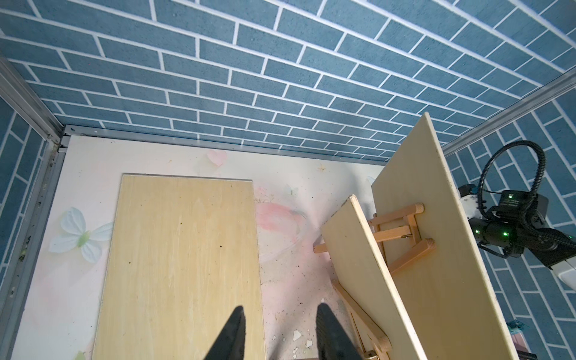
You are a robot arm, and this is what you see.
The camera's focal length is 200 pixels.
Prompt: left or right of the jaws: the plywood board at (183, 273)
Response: Left

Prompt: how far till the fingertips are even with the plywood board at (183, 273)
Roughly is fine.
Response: 10 inches

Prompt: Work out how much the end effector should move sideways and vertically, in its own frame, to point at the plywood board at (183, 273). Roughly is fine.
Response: Left by 8 inches / down by 10 inches

